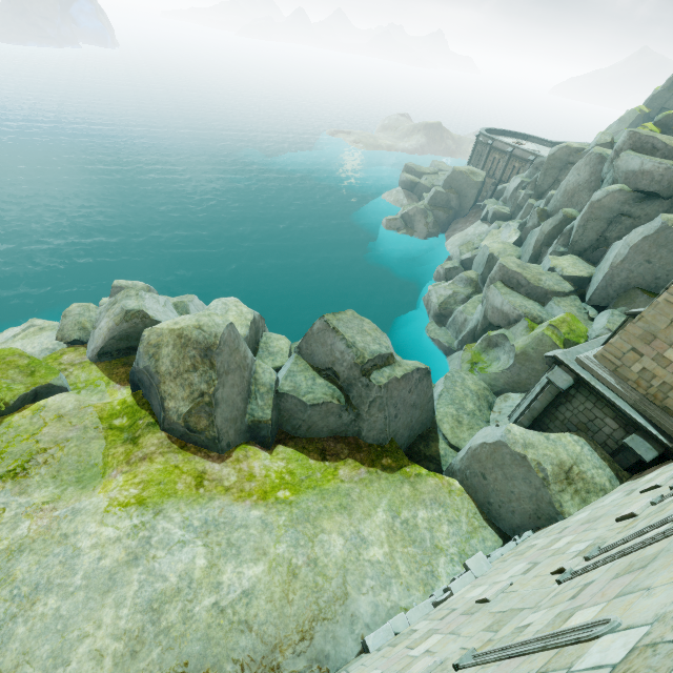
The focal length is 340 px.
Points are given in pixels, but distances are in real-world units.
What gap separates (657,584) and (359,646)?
9.34m

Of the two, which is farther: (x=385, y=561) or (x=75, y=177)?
(x=75, y=177)

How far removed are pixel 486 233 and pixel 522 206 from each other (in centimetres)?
465

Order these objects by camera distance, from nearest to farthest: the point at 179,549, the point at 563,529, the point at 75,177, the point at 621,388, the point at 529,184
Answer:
1. the point at 179,549
2. the point at 563,529
3. the point at 621,388
4. the point at 529,184
5. the point at 75,177

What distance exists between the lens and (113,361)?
54.5 ft

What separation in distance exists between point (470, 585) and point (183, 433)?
1105 centimetres

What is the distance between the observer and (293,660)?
9039 mm

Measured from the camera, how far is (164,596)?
9016 mm

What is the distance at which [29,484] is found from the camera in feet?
36.9

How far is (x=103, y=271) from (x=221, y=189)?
3209 centimetres

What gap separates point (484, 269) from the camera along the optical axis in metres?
32.2

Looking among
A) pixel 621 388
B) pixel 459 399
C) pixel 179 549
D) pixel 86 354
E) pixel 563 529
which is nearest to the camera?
pixel 179 549

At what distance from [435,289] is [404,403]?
1869cm

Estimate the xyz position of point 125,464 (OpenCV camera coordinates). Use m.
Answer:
(-7.46, 4.52, 11.90)

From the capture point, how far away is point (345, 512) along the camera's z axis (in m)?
12.9

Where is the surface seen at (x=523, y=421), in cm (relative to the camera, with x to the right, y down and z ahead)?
(934, 424, 1684)

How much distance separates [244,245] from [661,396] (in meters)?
55.8

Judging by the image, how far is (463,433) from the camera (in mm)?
18562

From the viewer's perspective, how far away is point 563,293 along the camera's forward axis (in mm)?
22797

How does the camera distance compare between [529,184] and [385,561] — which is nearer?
[385,561]

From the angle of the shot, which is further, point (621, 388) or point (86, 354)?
point (86, 354)

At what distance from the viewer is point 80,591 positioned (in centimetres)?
880

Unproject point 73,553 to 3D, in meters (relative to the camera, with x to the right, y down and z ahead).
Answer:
(-7.42, 6.12, 9.48)
